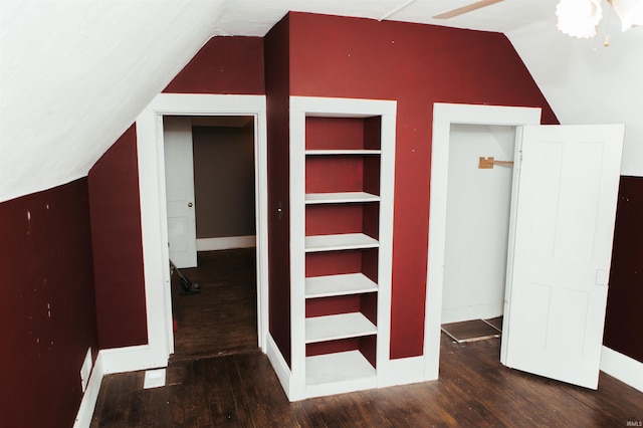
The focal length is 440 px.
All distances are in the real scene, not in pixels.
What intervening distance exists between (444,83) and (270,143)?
53.6 inches

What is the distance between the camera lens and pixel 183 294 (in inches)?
202

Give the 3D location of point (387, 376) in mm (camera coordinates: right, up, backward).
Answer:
(490, -1208, -3301)

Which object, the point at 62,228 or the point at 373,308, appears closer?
the point at 62,228

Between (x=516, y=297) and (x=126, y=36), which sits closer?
(x=126, y=36)

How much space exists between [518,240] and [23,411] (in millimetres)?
3286

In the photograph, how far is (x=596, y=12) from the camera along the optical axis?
1.34 metres

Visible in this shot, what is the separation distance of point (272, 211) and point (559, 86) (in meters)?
2.37

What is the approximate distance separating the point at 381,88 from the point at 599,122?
1.71 m

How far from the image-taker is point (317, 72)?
2883mm

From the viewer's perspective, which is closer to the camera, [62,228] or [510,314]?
[62,228]

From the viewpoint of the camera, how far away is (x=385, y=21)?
9.83 ft

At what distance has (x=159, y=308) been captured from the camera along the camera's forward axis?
3.48 meters

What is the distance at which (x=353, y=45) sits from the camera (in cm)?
295

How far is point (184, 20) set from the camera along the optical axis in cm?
196

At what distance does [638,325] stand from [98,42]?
3.86m

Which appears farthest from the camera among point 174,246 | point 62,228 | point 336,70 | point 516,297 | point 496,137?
point 174,246

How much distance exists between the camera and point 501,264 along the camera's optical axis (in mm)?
4457

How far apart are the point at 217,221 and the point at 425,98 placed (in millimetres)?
4849

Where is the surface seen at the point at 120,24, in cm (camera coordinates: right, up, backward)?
(-57, 54, -126)

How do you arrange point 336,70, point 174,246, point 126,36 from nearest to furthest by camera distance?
1. point 126,36
2. point 336,70
3. point 174,246

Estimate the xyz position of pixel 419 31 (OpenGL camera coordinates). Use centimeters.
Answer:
(68, 127, -310)

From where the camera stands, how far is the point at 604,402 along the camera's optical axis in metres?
3.10
